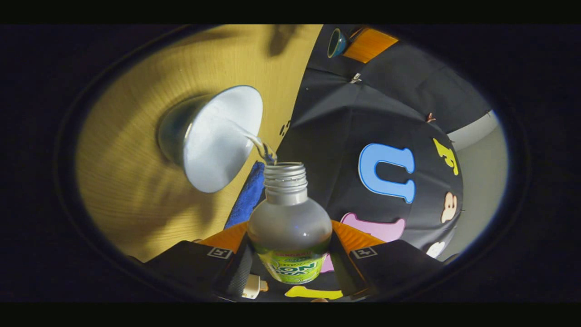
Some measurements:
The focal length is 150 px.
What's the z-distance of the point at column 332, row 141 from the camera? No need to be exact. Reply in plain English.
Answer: Looking through the camera, the point at column 332, row 141 is about 57 cm away.
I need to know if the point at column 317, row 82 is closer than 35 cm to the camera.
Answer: nope
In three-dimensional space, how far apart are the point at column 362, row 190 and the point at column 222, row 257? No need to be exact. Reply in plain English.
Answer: Straight-line distance, the point at column 362, row 190 to the point at column 222, row 257: 55 cm.
